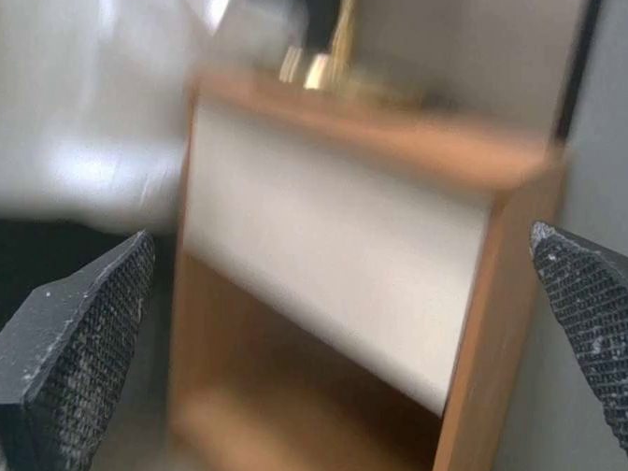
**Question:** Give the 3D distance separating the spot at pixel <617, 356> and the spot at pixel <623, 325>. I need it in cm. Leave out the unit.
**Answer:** 0.5

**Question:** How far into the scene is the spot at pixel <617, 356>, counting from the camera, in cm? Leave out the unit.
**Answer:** 9.0

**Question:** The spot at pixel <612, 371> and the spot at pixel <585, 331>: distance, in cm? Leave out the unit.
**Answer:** 1.0

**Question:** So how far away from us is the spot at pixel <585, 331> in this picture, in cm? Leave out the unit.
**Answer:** 10.1

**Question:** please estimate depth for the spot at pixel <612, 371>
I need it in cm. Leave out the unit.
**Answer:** 9.2

